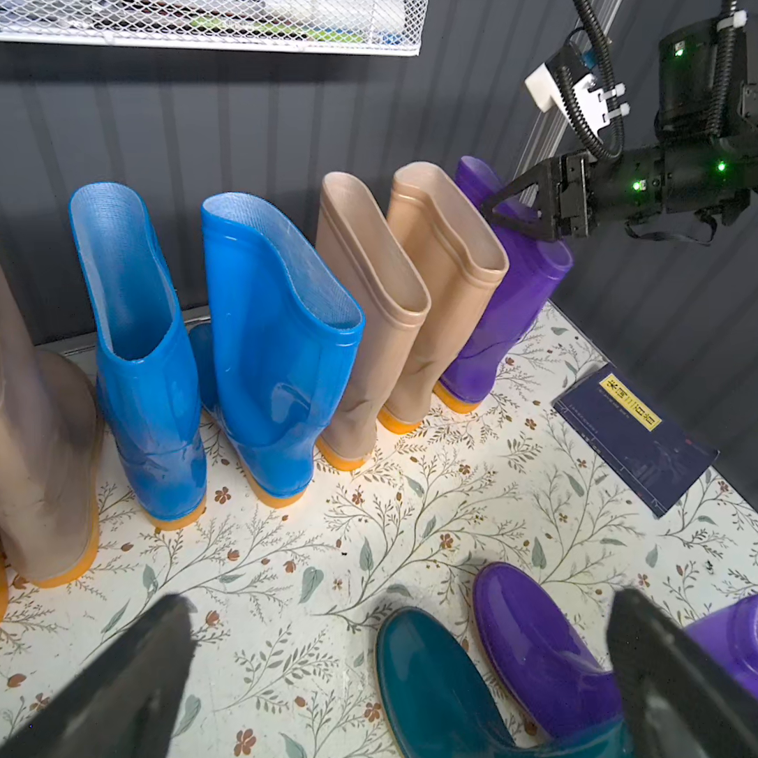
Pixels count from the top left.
Input: From the camera's point of view, which way should the gripper move to get away from the glossy dark teal rubber boot at [449, 730], left or right?
Output: left
Input: Measuring how far the bright blue rain boot at [147, 367] is from the glossy dark teal rubber boot at [449, 730], with the tape's end hooked on the glossy dark teal rubber boot at [449, 730], which way does the tape run across the photo: right or left?
Output: left
Input: If you read the image row by row starting at the bottom edge, which of the glossy dark teal rubber boot at [449, 730] or the wall-side beige boot at [12, 396] comes up first?
Output: the glossy dark teal rubber boot
Input: Sliding the wall-side beige boot at [12, 396] away from the bright blue rain boot at [147, 367]? Push it left or right, as the camera sees it?
Output: left
Input: If the robot grabbed at the view's centre and missed the wall-side beige boot at [12, 396], on which side of the wall-side beige boot at [12, 396] did that attempt land, right or left?
Output: right
